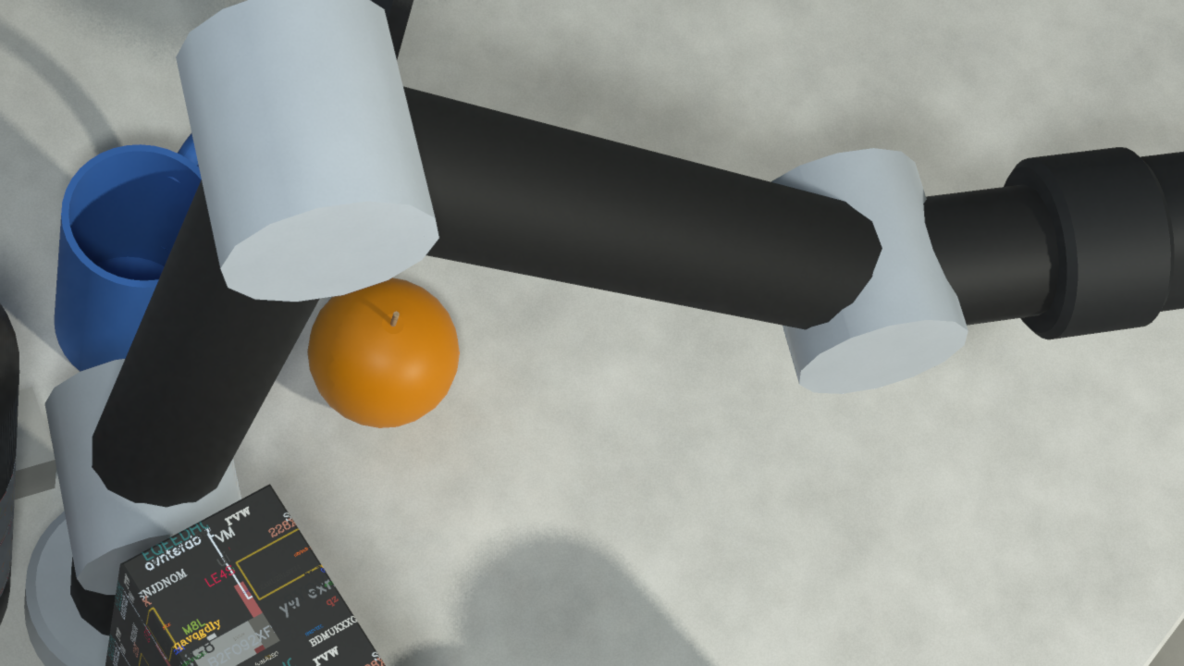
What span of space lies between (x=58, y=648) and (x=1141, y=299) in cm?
45.4

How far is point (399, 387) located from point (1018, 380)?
0.307 meters

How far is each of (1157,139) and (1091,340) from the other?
4.76 inches

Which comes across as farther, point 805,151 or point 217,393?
point 805,151

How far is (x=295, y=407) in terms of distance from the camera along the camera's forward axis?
124.4 cm

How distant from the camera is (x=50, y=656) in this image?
45.35 inches

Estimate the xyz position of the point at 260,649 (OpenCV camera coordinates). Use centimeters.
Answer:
(-10.5, 10.0, 89.3)

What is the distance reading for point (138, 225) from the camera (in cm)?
122.5

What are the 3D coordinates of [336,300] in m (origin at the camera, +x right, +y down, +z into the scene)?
(-0.110, -0.014, 1.217)

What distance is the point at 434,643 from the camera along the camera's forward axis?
121.2 centimetres

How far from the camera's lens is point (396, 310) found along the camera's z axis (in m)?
1.206

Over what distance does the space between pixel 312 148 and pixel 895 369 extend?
32.7 cm

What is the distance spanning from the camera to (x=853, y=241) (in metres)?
1.005

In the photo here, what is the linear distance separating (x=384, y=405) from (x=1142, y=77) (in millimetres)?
444

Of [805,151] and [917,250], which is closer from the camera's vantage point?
[917,250]

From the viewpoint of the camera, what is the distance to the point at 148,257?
4.109 ft

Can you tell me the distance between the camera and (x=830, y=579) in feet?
4.139

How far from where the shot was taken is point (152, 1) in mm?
1313

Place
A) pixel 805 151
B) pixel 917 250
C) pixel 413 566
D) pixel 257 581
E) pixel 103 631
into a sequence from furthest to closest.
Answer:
pixel 805 151, pixel 413 566, pixel 103 631, pixel 917 250, pixel 257 581

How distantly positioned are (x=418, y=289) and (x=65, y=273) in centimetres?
15.3

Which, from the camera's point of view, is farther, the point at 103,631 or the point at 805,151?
the point at 805,151

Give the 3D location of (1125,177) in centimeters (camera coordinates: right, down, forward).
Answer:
(19.8, -5.8, 104.9)

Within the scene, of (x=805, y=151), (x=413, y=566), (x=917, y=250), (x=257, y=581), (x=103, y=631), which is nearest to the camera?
(x=257, y=581)
